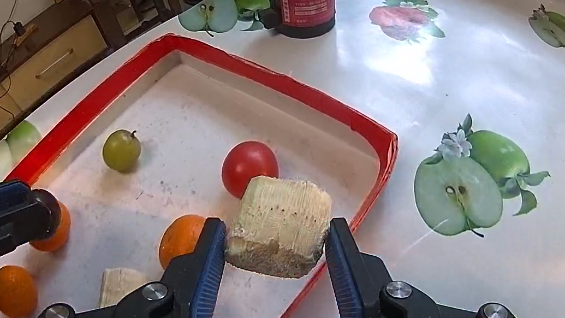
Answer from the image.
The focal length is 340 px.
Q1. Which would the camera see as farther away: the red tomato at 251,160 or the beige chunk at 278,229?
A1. The farther one is the red tomato.

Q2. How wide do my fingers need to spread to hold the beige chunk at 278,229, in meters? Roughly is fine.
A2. It's about 0.03m across.

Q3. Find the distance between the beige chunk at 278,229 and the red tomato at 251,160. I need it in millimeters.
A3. It comes to 75mm.

